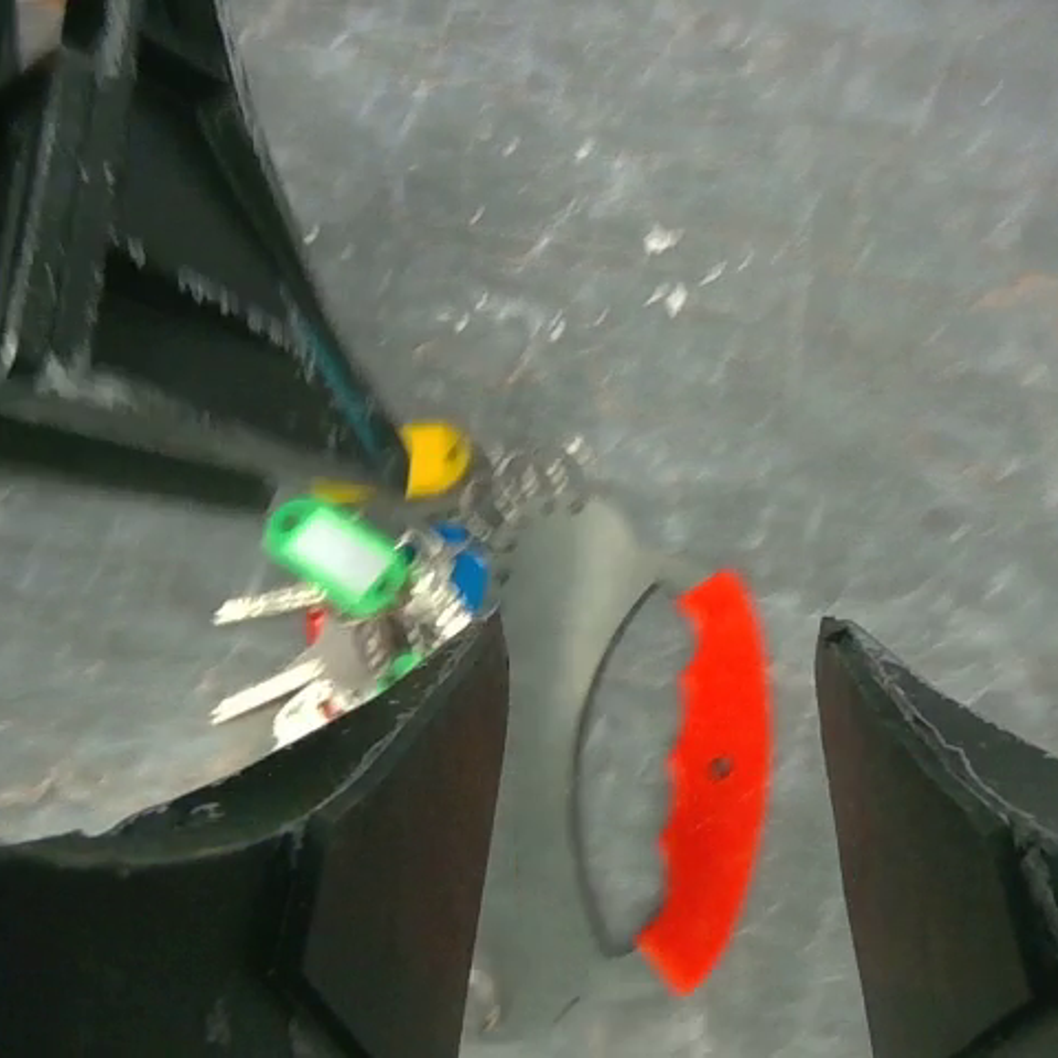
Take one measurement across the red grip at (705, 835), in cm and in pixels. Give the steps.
Real size ~ 11.8 cm
Opposite edges: (687, 992), (736, 576)
Apparent size = sqrt((736 - 687)**2 + (992 - 576)**2) = 419 px
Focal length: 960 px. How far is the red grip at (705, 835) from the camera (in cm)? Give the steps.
Distance from the camera = focal length * real size / apparent size = 960 * 11.8 / 419 = 27.0 cm
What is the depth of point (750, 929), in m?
0.262
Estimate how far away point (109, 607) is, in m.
0.271
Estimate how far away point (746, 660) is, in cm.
28.8
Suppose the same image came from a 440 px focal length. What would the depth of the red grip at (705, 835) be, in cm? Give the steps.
Distance from the camera = focal length * real size / apparent size = 440 * 11.8 / 419 = 12.4 cm
